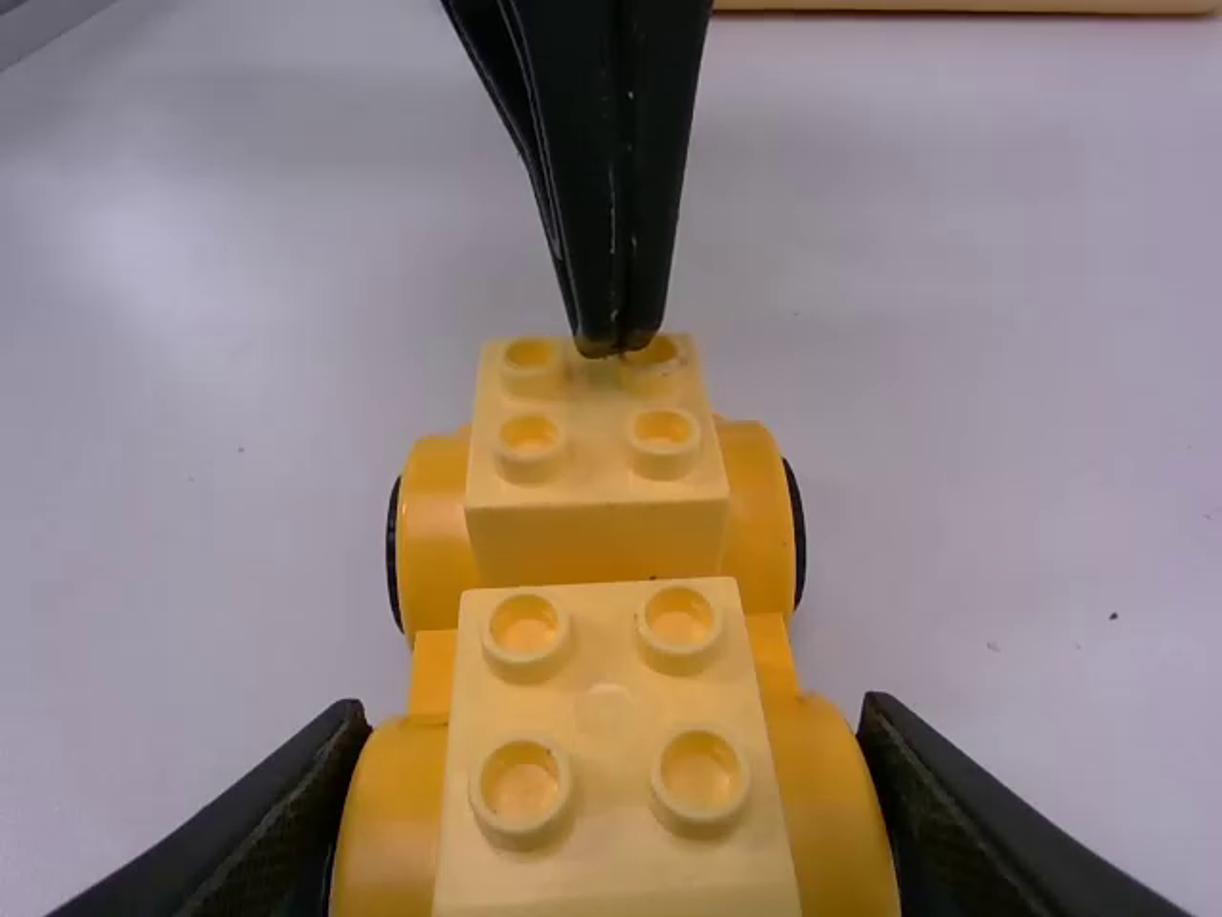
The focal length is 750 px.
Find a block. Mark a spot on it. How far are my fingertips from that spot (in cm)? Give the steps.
Where the fingertips would meet: at (618, 742), depth: about 9.5 cm
Block: at (608, 791), depth: about 7.1 cm
Forward = object depth - fingertip depth = 7.1 - 9.5 = -2.4 cm
Right of the fingertips: about -0.1 cm
Down from the fingertips: about -0.4 cm
Straight-line distance = sqrt(forward^2 + right^2 + down^2) = sqrt((-2.4)^2 + (-0.1)^2 + (-0.4)^2) = 2.4 cm
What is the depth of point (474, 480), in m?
0.094
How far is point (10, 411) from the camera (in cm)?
16.2
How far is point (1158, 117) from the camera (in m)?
0.249
